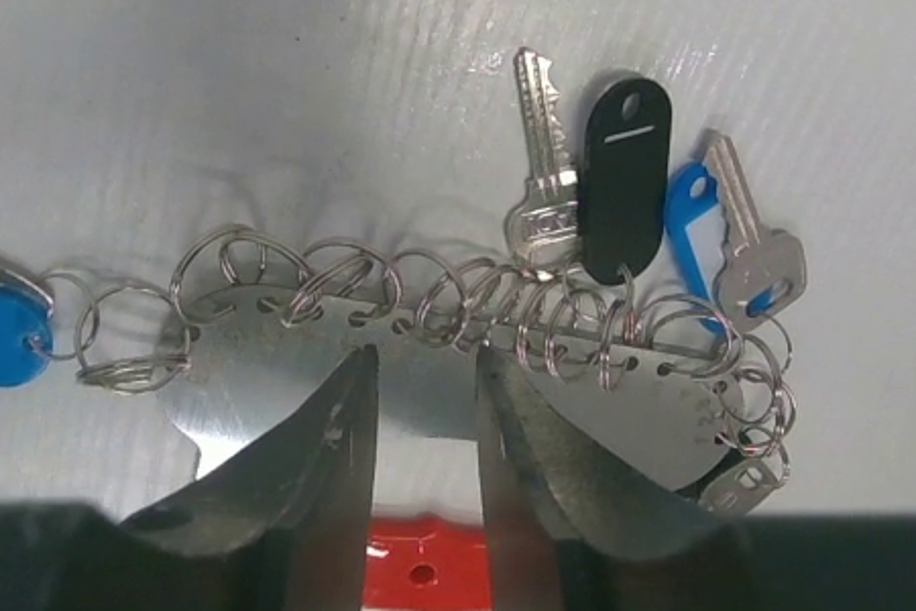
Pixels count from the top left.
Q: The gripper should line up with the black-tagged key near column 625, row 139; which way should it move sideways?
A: right
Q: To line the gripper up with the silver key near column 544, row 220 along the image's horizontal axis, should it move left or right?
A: right
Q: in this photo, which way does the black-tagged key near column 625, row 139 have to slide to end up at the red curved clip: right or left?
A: left
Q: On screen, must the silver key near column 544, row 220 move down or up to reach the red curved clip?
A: down
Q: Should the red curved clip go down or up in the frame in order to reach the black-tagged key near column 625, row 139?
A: up
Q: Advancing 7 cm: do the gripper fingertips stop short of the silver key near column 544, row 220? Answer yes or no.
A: No
